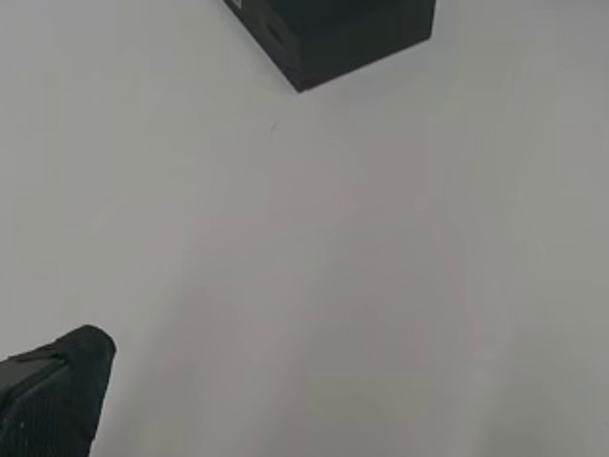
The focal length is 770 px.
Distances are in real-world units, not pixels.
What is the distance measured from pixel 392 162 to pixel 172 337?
0.070m

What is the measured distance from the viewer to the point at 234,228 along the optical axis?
180mm

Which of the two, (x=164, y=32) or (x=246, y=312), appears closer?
(x=246, y=312)

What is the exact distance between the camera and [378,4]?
0.677 feet

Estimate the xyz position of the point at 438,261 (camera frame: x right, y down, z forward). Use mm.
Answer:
(30, 8, 173)

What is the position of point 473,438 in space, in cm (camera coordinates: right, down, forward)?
(3.3, 4.1, 14.8)

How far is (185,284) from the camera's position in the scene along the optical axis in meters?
0.171

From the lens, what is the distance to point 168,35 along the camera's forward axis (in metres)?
0.220

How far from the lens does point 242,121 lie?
20.1 cm

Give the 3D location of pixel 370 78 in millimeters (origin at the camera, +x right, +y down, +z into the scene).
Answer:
(18, -40, 211)

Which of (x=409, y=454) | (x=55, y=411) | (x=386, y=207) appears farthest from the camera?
(x=386, y=207)

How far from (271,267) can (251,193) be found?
0.022 metres

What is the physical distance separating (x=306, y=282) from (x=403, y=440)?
4.2 cm

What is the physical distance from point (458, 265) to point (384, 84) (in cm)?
6.1

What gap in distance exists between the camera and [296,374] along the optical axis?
0.517ft

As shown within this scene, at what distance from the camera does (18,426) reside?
7.3cm

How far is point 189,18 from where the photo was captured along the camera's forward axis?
22.5 cm

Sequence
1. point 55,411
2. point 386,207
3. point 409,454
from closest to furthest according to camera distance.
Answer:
point 55,411
point 409,454
point 386,207

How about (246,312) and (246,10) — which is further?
(246,10)

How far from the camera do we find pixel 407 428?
15.0 centimetres

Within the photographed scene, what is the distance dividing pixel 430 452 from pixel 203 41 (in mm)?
131

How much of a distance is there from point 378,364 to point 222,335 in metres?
0.034
